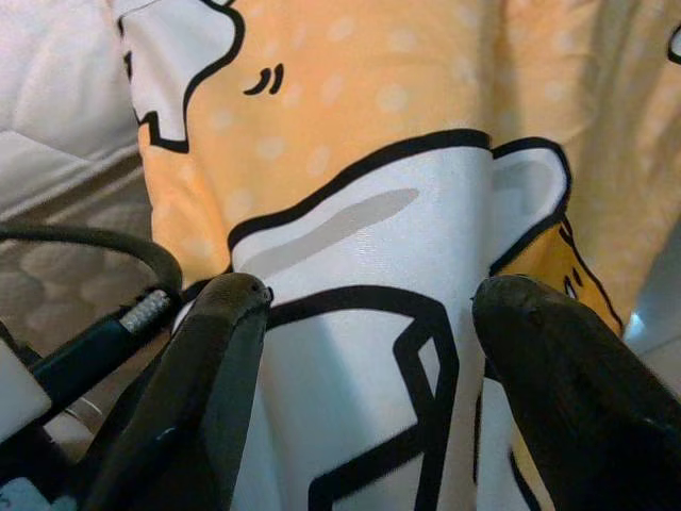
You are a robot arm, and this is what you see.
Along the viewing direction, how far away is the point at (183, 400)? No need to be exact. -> 60 millimeters
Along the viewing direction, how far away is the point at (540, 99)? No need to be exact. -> 158 millimeters
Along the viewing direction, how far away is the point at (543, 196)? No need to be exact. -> 147 millimeters
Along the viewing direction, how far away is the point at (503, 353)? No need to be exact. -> 92 millimeters
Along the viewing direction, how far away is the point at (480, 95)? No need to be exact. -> 127 millimeters
